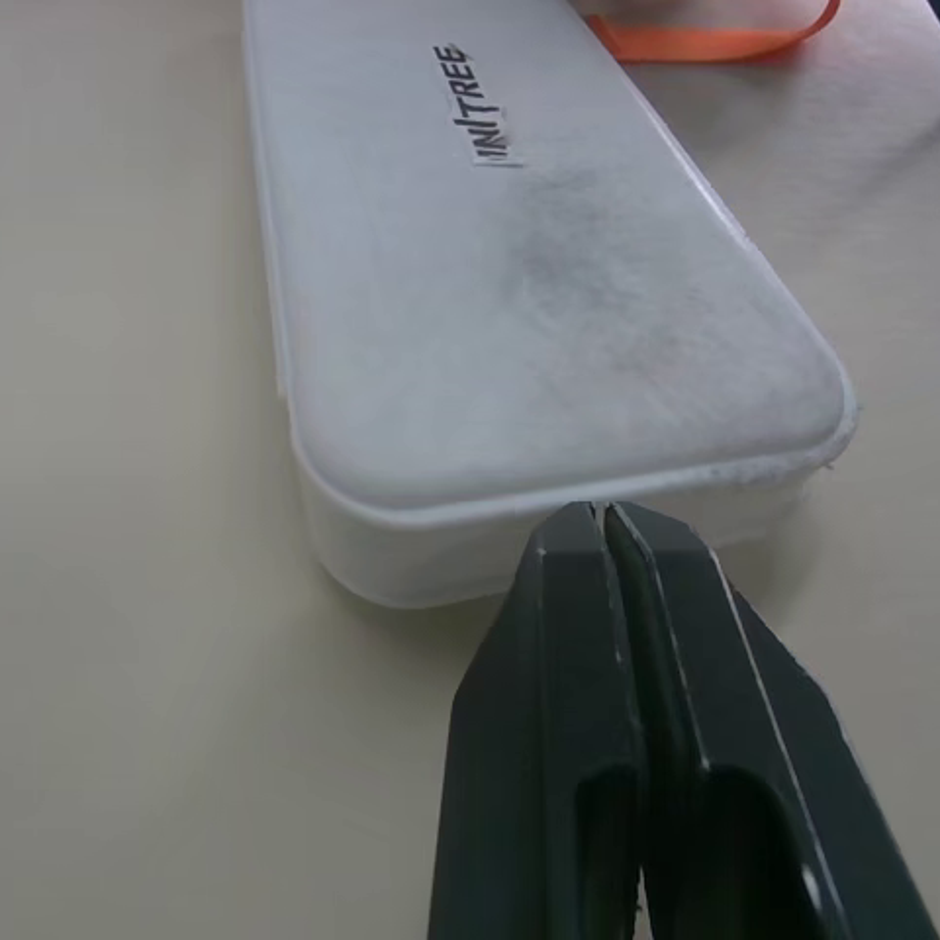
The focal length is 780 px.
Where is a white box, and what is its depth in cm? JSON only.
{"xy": [529, 322], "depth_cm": 12.0}
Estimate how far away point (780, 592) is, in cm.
13.5
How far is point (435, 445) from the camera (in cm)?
10.4
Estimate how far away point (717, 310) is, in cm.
12.6
